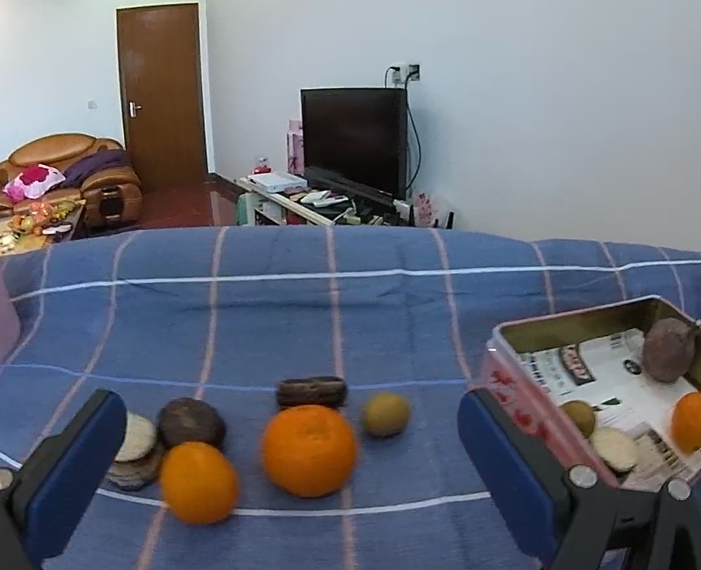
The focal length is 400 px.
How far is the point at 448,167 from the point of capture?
1.481 metres

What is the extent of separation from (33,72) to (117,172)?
5.430 ft

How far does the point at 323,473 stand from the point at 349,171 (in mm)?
1727

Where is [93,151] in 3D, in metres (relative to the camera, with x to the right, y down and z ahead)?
(-2.300, -1.231, 2.936)

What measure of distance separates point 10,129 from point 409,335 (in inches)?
169.36

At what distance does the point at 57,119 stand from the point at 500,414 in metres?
4.328

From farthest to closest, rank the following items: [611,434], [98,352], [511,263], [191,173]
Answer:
[191,173] → [511,263] → [98,352] → [611,434]

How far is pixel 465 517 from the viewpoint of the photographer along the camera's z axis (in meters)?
0.165

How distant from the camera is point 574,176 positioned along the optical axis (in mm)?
1054

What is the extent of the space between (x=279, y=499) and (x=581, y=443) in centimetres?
14.4

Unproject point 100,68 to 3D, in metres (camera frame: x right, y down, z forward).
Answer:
(-2.404, -2.190, 2.976)

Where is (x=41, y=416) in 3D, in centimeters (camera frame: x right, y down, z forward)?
(-19.3, 8.7, 18.8)

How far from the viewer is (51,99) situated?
9.100 ft

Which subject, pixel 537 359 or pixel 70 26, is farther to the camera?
pixel 70 26

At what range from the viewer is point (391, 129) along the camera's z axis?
148.0cm

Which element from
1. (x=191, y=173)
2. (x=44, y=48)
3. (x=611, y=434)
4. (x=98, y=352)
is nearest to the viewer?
(x=611, y=434)

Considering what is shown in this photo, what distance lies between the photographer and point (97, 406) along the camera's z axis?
0.271ft

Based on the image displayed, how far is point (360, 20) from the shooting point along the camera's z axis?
64.08 inches

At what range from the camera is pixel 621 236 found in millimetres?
965

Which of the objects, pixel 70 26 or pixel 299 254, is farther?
pixel 70 26

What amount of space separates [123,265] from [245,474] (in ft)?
0.684

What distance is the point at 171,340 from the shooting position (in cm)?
26.9

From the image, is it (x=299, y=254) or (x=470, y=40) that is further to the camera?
(x=470, y=40)
